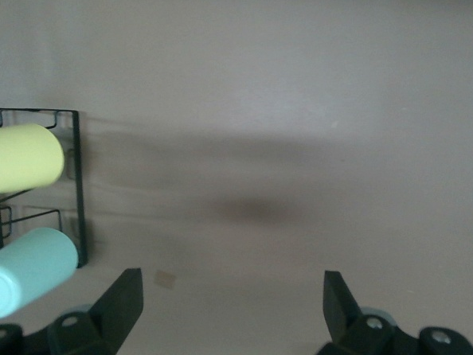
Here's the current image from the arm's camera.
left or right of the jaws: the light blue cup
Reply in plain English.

Easy: left.

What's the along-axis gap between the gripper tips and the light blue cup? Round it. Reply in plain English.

It's 16 cm.

